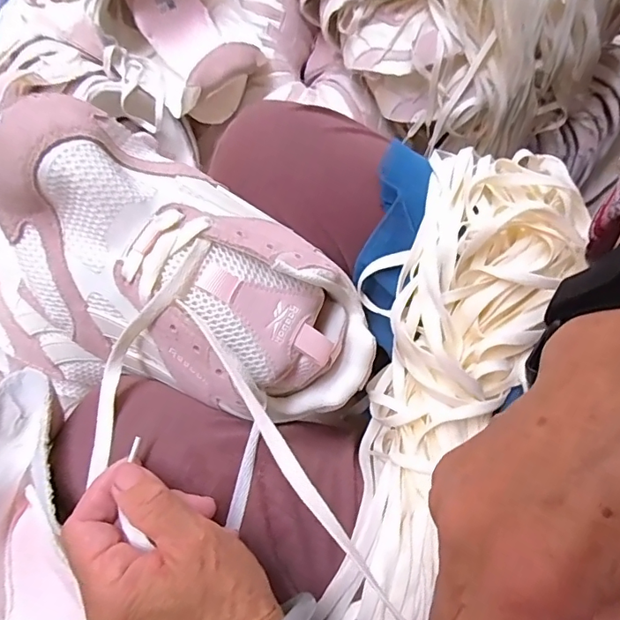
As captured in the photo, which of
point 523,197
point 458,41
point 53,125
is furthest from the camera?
point 458,41

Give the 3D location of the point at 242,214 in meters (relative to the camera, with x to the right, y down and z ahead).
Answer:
(-0.041, -0.057, 0.307)

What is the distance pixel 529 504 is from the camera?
131mm

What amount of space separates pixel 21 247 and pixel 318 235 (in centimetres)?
17.7

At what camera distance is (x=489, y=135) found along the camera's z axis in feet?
2.053

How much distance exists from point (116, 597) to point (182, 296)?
0.474ft

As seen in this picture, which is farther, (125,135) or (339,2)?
(339,2)

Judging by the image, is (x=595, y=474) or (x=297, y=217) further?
(x=297, y=217)

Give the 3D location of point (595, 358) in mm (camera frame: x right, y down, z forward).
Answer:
(93, 16, 157)

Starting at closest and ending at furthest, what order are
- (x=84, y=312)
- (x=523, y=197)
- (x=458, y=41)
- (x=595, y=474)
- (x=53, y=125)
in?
(x=595, y=474), (x=53, y=125), (x=84, y=312), (x=523, y=197), (x=458, y=41)

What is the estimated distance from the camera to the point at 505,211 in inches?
12.52

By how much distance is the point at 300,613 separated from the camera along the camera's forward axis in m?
0.238

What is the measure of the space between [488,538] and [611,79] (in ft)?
2.739

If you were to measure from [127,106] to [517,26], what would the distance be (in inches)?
18.35

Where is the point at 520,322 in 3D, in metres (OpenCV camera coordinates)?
(0.135, 0.008, 0.310)

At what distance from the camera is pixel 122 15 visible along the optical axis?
26.42 inches

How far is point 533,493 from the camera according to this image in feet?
0.437

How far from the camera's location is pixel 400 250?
33.3 centimetres

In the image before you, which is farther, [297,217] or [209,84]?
[209,84]

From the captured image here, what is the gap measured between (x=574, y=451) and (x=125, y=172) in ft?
0.845

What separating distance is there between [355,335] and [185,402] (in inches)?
4.60

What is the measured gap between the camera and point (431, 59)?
580mm

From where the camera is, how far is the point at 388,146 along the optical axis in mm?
360
